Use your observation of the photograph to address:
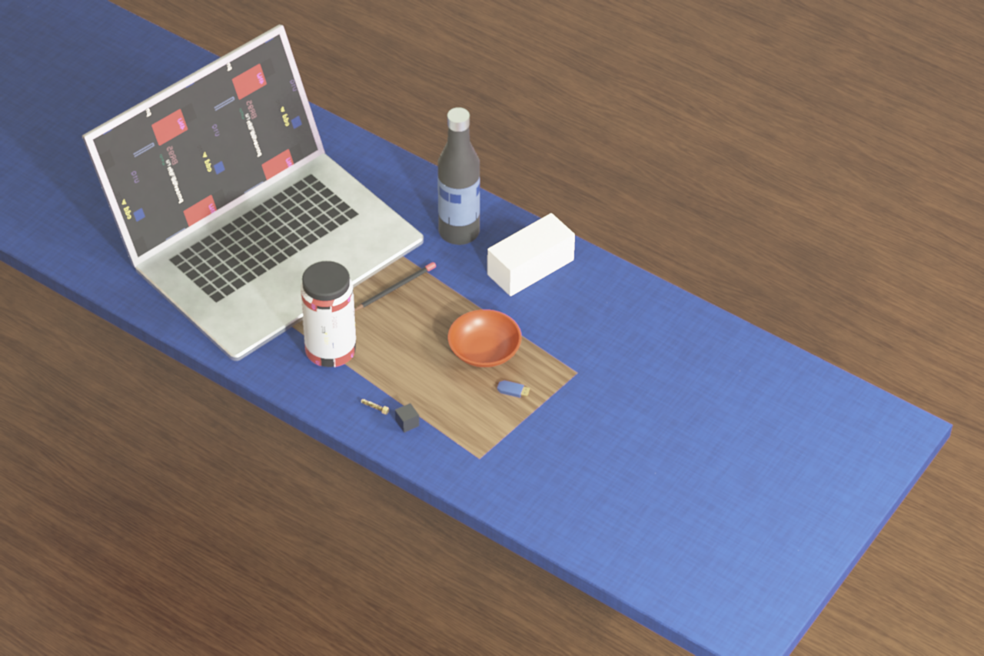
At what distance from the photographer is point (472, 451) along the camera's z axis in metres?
3.23

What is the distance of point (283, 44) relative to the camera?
3.49 metres

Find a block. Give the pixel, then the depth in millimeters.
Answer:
(407,418), 3236 millimeters

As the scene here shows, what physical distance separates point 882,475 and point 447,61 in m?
1.71

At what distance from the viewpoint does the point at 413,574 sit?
3.83 m

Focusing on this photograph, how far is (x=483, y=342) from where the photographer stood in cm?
335.2

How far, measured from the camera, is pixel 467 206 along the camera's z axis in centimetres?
342.6

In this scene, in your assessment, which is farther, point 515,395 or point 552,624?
point 552,624

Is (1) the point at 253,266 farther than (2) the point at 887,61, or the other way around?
(2) the point at 887,61

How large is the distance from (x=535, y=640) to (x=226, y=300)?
0.78 m

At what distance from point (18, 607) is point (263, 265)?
763 millimetres

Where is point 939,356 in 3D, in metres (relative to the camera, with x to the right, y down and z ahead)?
(0.775, 0.050, 4.144)

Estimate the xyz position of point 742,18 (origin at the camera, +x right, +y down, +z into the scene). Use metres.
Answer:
(0.493, -0.612, 4.723)

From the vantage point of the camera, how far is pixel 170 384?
13.424 feet

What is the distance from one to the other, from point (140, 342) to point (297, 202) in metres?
0.74

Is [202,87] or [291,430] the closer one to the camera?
[202,87]

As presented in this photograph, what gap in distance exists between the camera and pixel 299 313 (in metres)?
3.38

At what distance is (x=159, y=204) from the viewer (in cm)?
343.2
